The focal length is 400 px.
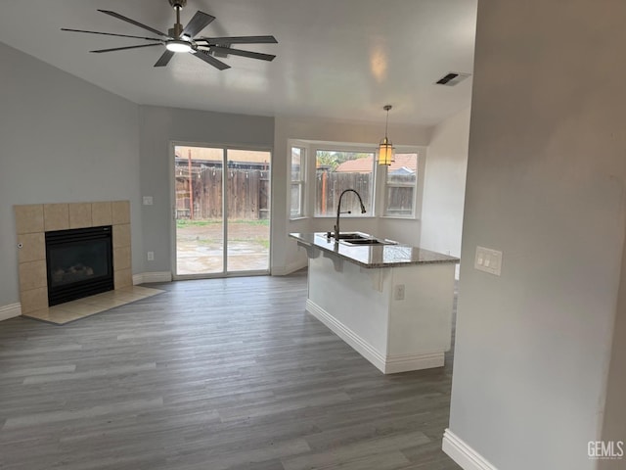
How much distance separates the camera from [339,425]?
2473mm

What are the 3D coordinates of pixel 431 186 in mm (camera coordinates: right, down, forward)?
(2104, -857, 7129)

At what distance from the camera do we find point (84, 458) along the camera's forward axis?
6.96ft

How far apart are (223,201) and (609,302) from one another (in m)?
5.33

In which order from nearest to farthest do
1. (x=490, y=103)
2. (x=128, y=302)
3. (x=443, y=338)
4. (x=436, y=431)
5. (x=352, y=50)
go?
(x=490, y=103) < (x=436, y=431) < (x=443, y=338) < (x=352, y=50) < (x=128, y=302)

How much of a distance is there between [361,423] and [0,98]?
4.46 m

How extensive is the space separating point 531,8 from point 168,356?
335 cm

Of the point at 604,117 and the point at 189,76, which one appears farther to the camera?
the point at 189,76

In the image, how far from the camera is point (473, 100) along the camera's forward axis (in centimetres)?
207

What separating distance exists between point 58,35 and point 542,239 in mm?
4344

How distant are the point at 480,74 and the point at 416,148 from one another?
5.38 metres

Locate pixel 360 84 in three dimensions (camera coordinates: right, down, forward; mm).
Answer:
(596, -1887, 5062)

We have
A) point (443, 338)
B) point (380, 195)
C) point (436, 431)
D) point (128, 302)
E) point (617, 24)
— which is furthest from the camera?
point (380, 195)

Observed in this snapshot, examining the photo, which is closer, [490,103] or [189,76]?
[490,103]

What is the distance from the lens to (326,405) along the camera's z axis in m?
2.69

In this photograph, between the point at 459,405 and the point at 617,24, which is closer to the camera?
the point at 617,24

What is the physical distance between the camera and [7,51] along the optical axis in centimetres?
397

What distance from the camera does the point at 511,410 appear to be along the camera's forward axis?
1859mm

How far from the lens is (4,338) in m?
3.68

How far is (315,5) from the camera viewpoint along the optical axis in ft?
10.4

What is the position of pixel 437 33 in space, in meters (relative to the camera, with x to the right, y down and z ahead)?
(1.15, -1.86, 3.72)

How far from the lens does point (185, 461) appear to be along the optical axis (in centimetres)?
212

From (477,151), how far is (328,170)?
5250 mm
